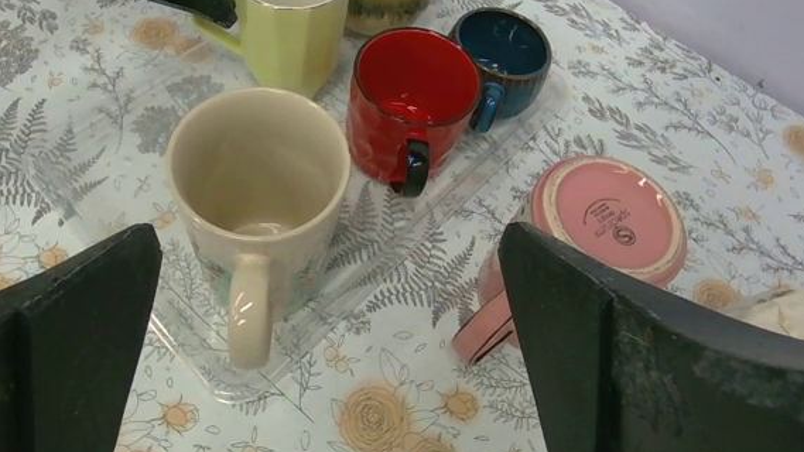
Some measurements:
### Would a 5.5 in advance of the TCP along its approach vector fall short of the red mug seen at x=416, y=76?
Yes.

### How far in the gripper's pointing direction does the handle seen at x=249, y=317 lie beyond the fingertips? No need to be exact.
0.04 m ahead.

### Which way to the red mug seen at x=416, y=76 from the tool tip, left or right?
For the red mug seen at x=416, y=76, it's right.

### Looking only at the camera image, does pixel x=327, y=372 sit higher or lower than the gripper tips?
In the camera image, pixel x=327, y=372 appears lower than the gripper tips.

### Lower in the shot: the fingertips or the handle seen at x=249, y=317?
The handle seen at x=249, y=317 is lower in the shot.

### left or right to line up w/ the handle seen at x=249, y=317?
Left for the handle seen at x=249, y=317.

